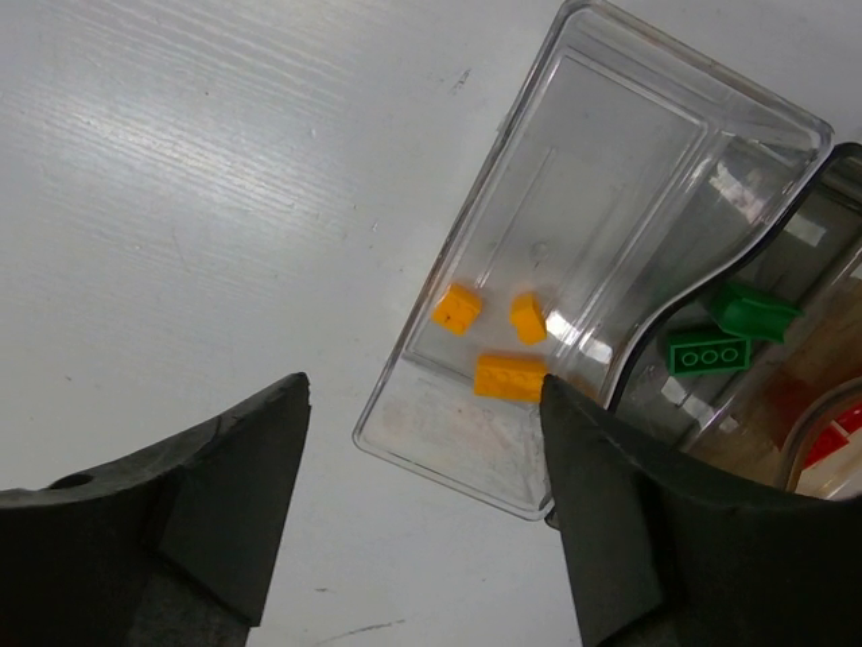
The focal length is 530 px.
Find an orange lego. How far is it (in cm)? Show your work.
Location: (459, 306)
Edge pixels: (446, 327), (469, 291)
Span in the image = √((469 - 446)² + (327 - 291)²) = 43 px
Real span ≈ 1.8 cm
Distance = focal length · real span / span in the image = 530 · 1.8 / 43 = 22.2 cm
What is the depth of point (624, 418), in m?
0.256
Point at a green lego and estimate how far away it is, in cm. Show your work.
Location: (695, 351)
Edge pixels: (666, 353), (751, 349)
Span in the image = √((751 - 666)² + (353 - 349)²) = 85 px
Real span ≈ 3.5 cm
Distance = focal length · real span / span in the image = 530 · 3.5 / 85 = 21.8 cm
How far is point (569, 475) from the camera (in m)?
0.114
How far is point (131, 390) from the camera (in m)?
0.275
